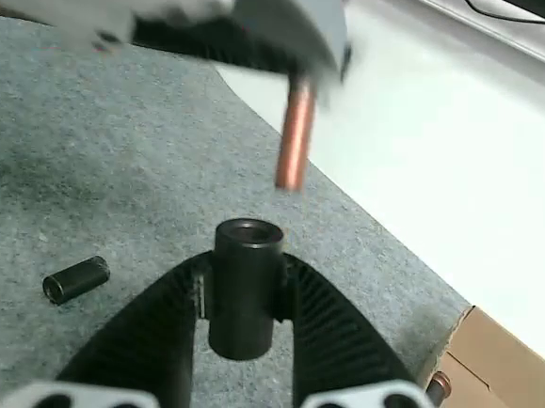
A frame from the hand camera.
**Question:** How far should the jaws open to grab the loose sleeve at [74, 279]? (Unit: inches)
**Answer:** 0.7 in

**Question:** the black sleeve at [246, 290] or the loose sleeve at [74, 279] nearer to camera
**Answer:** the black sleeve

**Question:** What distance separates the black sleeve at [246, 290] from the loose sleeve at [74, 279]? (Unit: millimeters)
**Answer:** 173 mm

